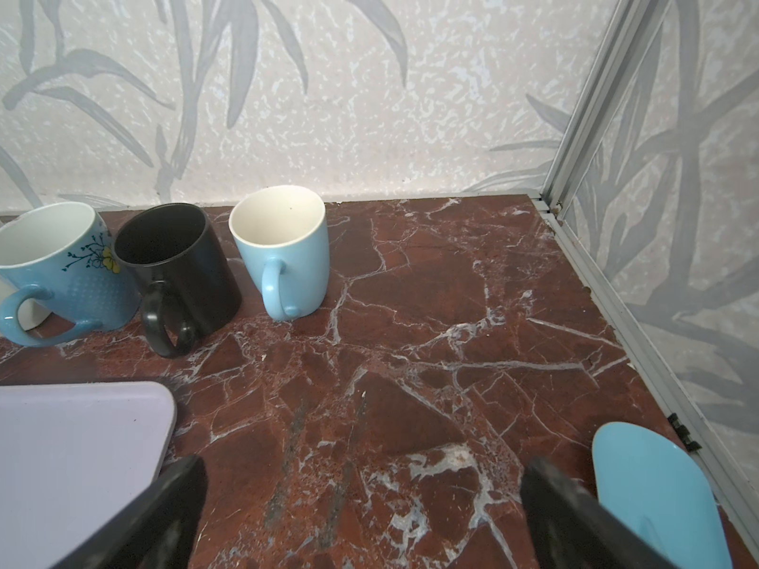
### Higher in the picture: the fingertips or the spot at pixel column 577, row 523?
The fingertips.

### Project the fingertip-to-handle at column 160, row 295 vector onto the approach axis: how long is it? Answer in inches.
Approx. 6.6 inches.

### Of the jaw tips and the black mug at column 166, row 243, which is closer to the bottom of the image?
The jaw tips.

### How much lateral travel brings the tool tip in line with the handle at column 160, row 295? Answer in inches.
6.1 inches left.

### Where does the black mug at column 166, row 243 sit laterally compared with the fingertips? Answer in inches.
7.3 inches left.

